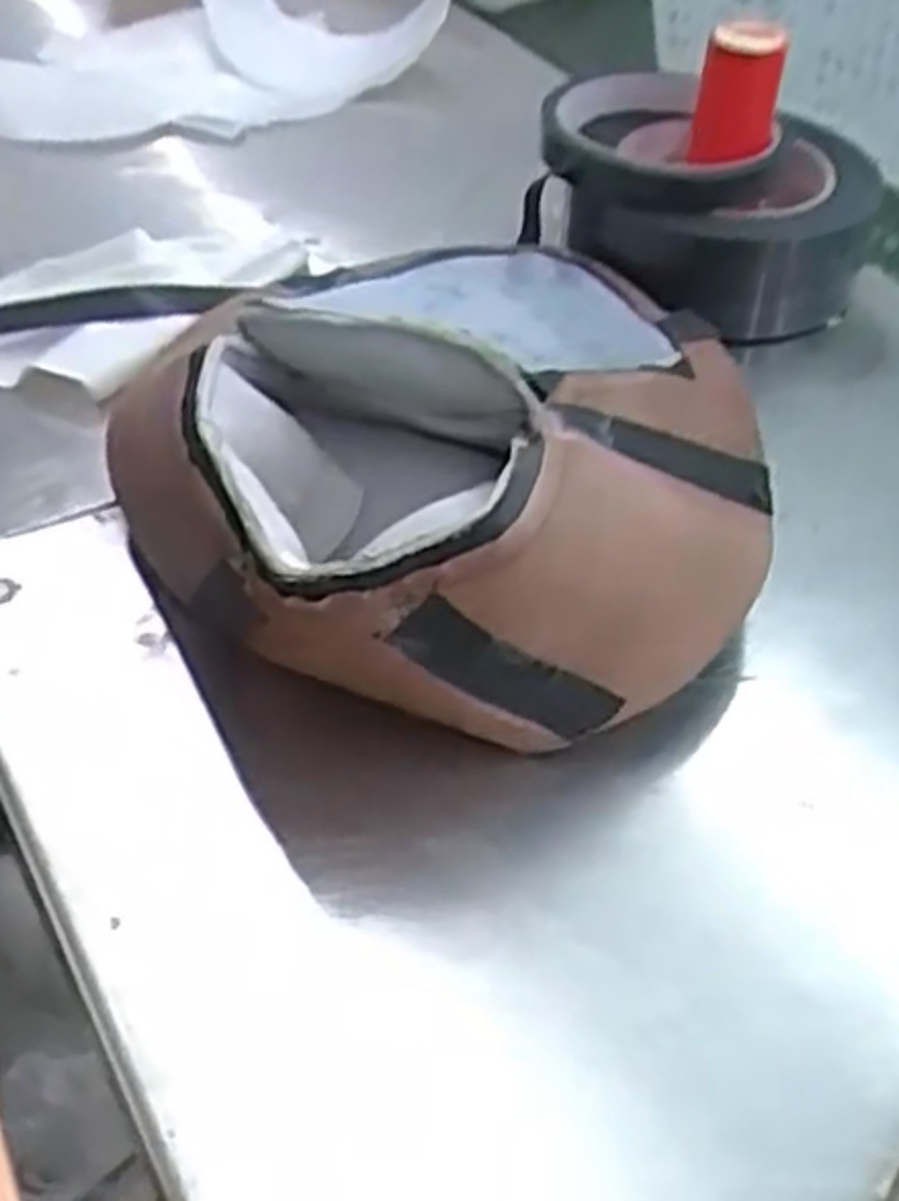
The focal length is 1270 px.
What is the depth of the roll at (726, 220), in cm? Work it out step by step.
Edge pixels: (540, 132), (864, 259)
Actual size ≈ 14.4 cm
Size in the image = √((864 − 540)² + (259 − 132)²) = 348 px
Depth = focal length × actual size ÷ size in the image = 1270 × 14.4 ÷ 348 = 52.6 cm
